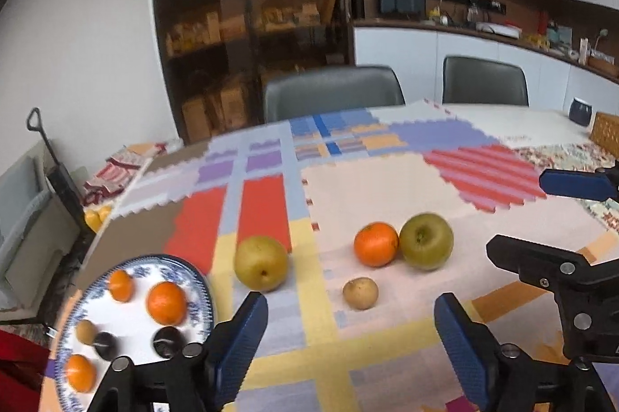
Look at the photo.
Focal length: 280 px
<question>For a person standing where the camera is and facing the same way, which hand, right or left, is nearer to the blue-and-white plate at pixel (129, 323)?
A. right
B. left</question>
<answer>B.</answer>
<question>If I flick the blue-and-white plate at pixel (129, 323) sideways toward whichever left-or-right border of the image is closest, does it go left or right?
A. left
B. right</question>
<answer>A.</answer>
